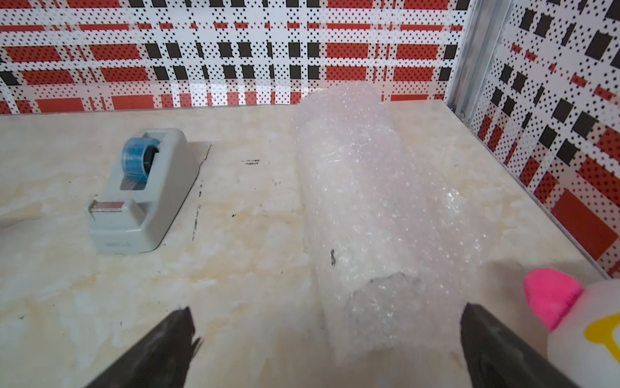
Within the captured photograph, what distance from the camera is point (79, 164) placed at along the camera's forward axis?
351 millimetres

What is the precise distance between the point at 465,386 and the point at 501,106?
366 millimetres

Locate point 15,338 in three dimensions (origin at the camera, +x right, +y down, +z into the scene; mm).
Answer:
(-202, 91, 206)

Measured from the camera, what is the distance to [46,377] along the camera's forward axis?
18.9cm

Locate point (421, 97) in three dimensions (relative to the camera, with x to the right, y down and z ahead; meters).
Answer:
(0.205, -0.165, 0.491)

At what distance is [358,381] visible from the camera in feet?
0.602

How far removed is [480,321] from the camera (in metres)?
0.088

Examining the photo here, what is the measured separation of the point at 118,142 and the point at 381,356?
407 millimetres

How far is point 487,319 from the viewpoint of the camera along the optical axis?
0.088 m

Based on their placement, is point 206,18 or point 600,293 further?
point 206,18

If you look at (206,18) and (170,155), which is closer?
(170,155)

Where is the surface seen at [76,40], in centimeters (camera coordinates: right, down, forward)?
(-34.8, -21.5, 41.6)

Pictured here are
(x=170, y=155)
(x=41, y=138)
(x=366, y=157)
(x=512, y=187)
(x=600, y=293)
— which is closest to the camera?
(x=600, y=293)

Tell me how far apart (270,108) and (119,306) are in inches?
13.60

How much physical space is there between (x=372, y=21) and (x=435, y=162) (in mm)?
230

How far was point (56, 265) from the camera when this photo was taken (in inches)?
9.71

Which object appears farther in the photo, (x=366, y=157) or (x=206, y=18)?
(x=206, y=18)

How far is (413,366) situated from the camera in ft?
0.619

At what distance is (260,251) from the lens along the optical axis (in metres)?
0.255

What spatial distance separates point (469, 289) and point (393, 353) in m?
0.084

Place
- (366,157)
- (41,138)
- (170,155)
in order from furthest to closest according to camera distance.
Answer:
(41,138)
(170,155)
(366,157)

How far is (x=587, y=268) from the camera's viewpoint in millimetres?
245
